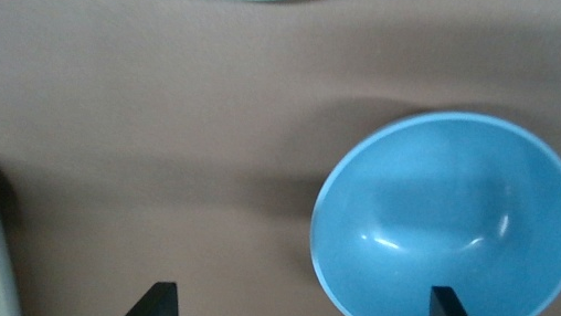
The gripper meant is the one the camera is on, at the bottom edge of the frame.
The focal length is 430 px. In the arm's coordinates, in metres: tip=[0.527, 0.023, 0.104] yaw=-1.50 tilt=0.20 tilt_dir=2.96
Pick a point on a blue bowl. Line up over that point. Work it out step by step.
Blue bowl: pixel (456, 200)
Where the gripper would land: (317, 236)
Error right in the image ≈ 0.082 m
Error up in the image ≈ -0.002 m
Image right, in the arm's axes = (cos(yaw), sin(yaw)) = (cos(-1.50), sin(-1.50)) = (0.071, -0.997)
Image up, in the arm's axes = (-sin(yaw), cos(yaw)) = (0.997, 0.071)
Move = error right · image right + error up · image up = 0.082 · (0.071, -0.997) + (-0.002) · (0.997, 0.071) = (0.004, -0.082) m
New position = tip + move = (0.527, 0.023) + (0.004, -0.082) = (0.531, -0.059) m
Distance to move = √(0.004² + (-0.082)²) = 0.082 m
Lined up to begin with (within 0.02 m)? 0.082 ≥ 0.02, so no
